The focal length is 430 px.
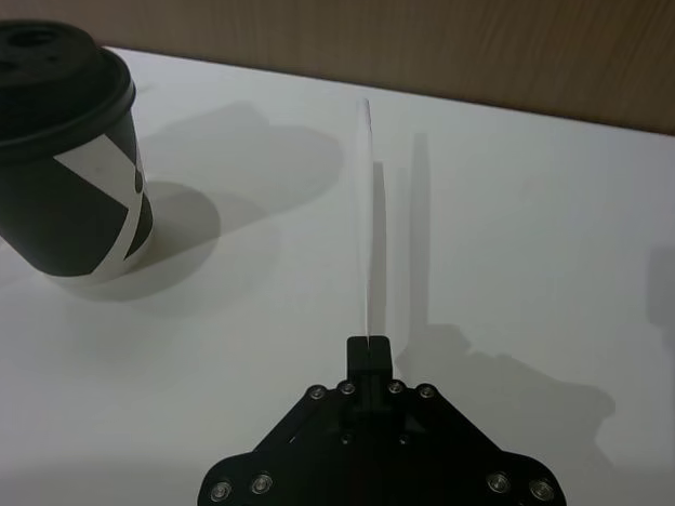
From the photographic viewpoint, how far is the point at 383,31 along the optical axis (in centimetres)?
34.8

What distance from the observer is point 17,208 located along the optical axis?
16.9 cm

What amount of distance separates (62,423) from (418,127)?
0.267 m

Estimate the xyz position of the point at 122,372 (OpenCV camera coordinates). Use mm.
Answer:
(-92, 51, 182)

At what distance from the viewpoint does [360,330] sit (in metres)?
0.198

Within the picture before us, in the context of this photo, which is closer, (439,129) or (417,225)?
(417,225)

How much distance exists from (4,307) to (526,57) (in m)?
0.384

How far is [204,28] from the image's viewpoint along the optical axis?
0.379m

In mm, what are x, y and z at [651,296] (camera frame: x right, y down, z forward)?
(161, 22, 214)

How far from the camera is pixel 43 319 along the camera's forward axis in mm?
197

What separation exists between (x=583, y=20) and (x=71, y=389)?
394 mm

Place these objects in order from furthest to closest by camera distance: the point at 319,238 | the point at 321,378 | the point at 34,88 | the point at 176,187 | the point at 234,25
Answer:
1. the point at 234,25
2. the point at 176,187
3. the point at 319,238
4. the point at 321,378
5. the point at 34,88

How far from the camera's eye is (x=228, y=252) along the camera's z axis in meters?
0.226

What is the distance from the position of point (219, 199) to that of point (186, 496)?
0.156 meters

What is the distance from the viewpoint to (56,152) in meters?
0.157

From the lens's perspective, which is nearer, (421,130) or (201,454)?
(201,454)

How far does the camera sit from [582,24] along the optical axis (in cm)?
31.1
